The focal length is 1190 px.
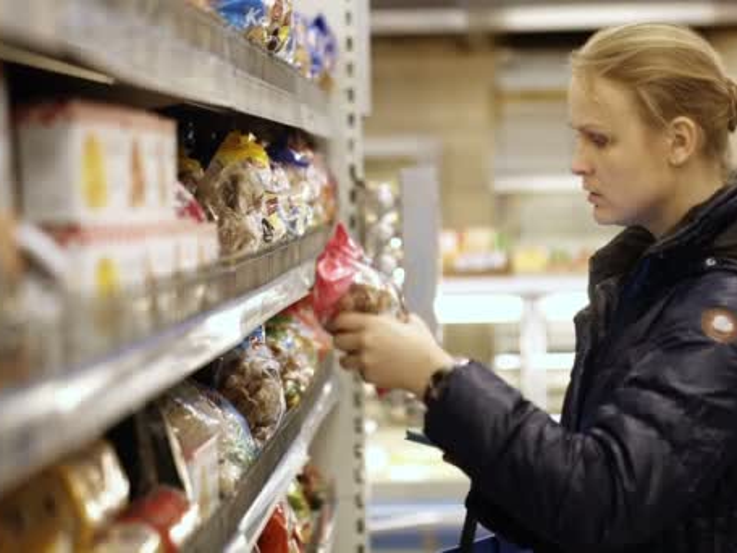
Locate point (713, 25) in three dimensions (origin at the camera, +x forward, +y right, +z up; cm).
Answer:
(657, 192, 140)

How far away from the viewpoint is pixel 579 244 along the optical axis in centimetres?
673

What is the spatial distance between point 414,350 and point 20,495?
599 millimetres

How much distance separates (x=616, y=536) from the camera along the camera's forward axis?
143 centimetres

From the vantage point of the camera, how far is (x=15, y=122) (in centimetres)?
90

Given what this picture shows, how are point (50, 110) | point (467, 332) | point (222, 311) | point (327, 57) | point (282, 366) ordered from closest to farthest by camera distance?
point (50, 110), point (222, 311), point (282, 366), point (327, 57), point (467, 332)

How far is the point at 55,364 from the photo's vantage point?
2.30ft

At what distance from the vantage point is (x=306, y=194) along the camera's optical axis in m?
2.19

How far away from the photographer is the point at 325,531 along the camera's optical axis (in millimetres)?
2435

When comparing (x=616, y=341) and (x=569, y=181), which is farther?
(x=569, y=181)

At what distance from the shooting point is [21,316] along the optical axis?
72 cm

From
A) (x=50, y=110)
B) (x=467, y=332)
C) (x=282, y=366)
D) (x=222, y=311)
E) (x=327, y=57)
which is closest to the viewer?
(x=50, y=110)

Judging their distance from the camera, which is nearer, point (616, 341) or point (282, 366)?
point (616, 341)

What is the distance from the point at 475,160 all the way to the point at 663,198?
5.34 metres

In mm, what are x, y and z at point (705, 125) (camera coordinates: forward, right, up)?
(1595, 455, 204)

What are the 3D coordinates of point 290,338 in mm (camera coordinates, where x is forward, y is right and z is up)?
(2176, -142, -113)

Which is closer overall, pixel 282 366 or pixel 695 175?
pixel 695 175

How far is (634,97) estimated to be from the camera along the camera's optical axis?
1552 mm

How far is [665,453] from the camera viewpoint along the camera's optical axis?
1414 millimetres

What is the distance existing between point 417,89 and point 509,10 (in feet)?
4.03

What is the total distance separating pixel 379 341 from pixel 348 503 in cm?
148

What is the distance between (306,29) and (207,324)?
4.40 feet

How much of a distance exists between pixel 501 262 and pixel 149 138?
3805 millimetres
